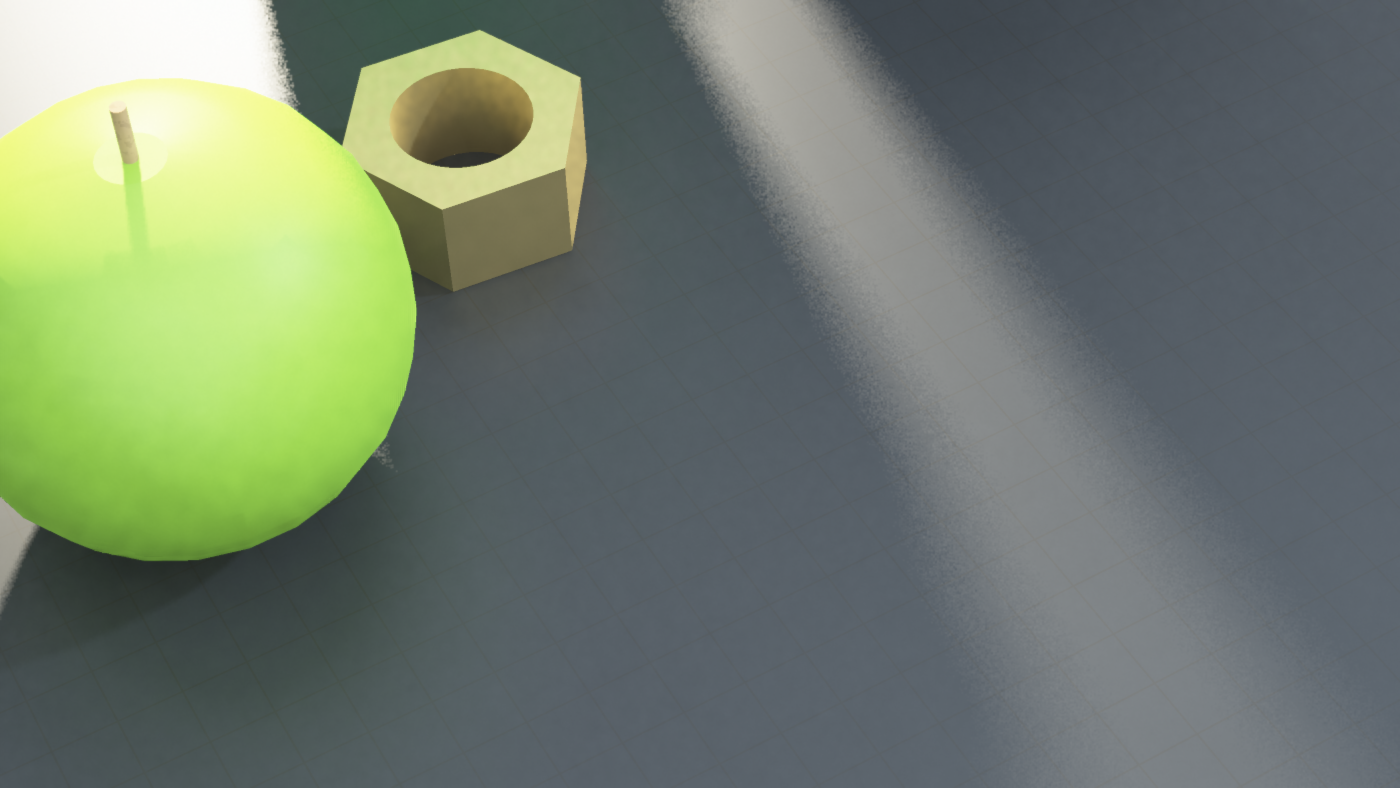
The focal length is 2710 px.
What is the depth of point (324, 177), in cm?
40.1
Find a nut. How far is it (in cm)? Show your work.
Position in the image: (466, 116)
Opposite edges: (438, 43), (513, 269)
Size in the image = sqrt((513 - 438)^2 + (269 - 43)^2) = 238 px
Actual size: about 4.3 cm
Distance from the camera = focal length * actual size / size in the image = 2710 * 4.3 / 238 = 49.0 cm
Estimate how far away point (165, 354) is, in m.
0.381
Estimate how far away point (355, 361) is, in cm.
39.8
